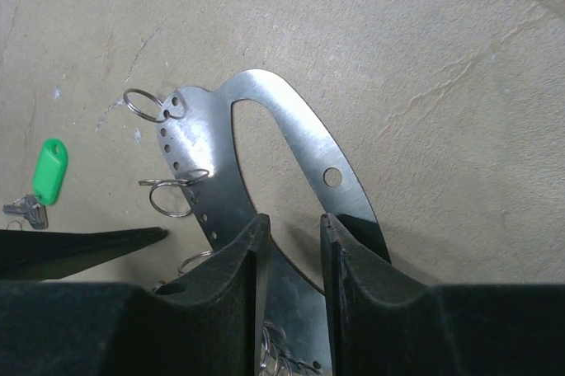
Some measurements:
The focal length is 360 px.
How is the green tag positioned relative to the gripper's fingertips? Answer with x, y, z in centimeters, where the camera axes are x right, y up, z forward.
(-15.7, 2.6, 7.7)
What is the position of the silver key relative to the gripper's fingertip point, as x, y, z in centimeters with camera axes x right, y up, z forward?
(-19.3, -0.1, 10.1)
